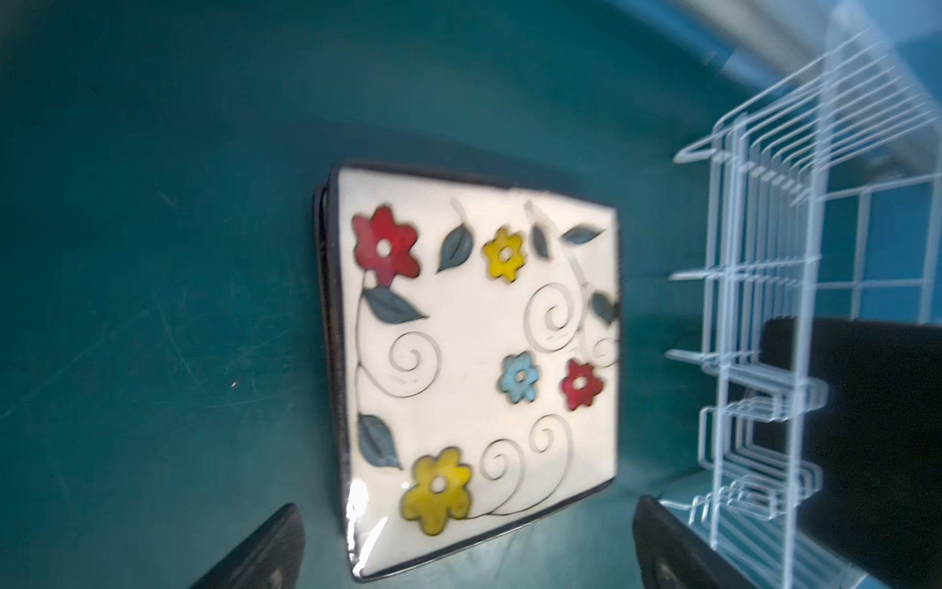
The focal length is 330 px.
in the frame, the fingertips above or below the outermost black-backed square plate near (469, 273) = below
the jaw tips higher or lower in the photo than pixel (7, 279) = lower
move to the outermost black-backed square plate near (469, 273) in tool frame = right by 1 centimeter; up by 2 centimeters; forward by 14 centimeters
